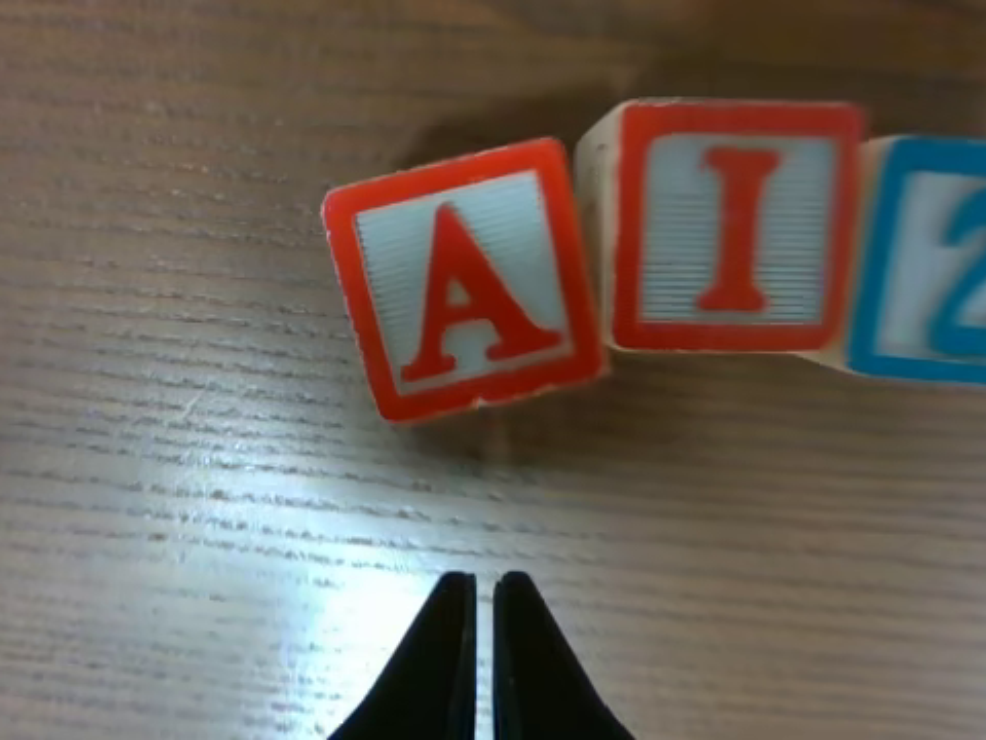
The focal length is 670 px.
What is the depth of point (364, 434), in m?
0.115
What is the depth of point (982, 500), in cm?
11.9
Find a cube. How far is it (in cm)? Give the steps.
Location: (454, 233)
Edge pixels: (439, 162), (495, 402)
Apparent size = √((495 - 439)² + (402 - 162)²) = 246 px
Actual size ≈ 3.0 cm
Depth = focal length · actual size / apparent size = 670 · 3.0 / 246 = 8.2 cm
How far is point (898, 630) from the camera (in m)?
0.123
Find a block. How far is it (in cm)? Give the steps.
Location: (713, 177)
Edge pixels: (719, 101), (719, 350)
Apparent size = 350 - 101 = 249 px
Actual size ≈ 2.9 cm
Depth = focal length · actual size / apparent size = 670 · 2.9 / 249 = 7.8 cm
